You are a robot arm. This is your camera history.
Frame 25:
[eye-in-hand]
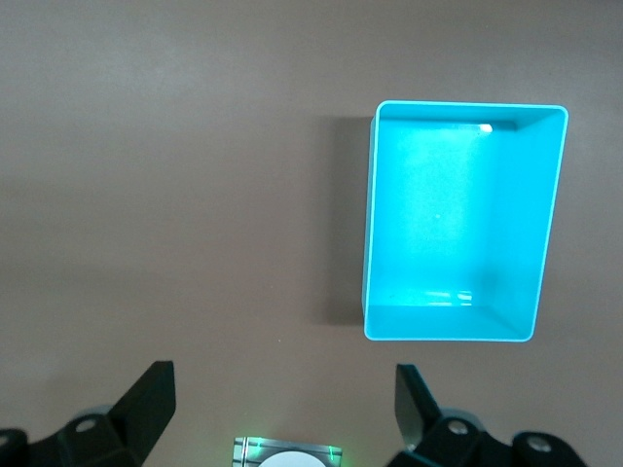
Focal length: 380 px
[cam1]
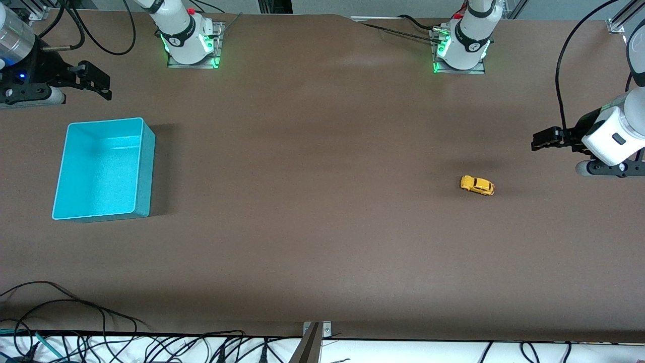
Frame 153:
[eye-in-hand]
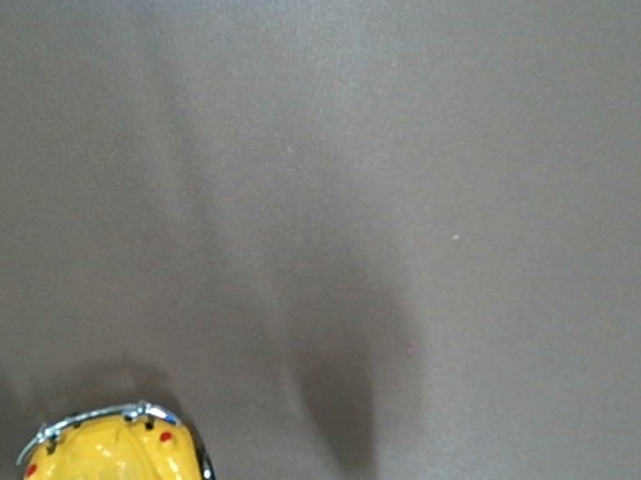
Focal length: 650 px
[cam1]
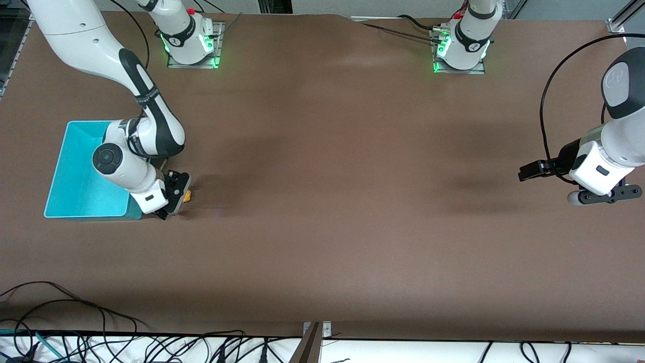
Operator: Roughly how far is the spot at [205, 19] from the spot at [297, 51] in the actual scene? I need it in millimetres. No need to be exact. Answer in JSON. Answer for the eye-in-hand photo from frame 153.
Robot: {"result_mm": 23}
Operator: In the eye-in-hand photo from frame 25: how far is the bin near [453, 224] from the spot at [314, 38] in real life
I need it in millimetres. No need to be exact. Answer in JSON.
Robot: {"result_mm": 350}
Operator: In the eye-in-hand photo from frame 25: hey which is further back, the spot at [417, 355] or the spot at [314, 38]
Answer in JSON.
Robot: {"result": "spot at [417, 355]"}
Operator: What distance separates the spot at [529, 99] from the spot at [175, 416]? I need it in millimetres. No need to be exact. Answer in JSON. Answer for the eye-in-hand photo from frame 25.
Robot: {"result_mm": 785}
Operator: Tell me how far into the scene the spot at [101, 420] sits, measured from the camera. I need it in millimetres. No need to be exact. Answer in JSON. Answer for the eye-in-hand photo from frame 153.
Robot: {"result_mm": 146}
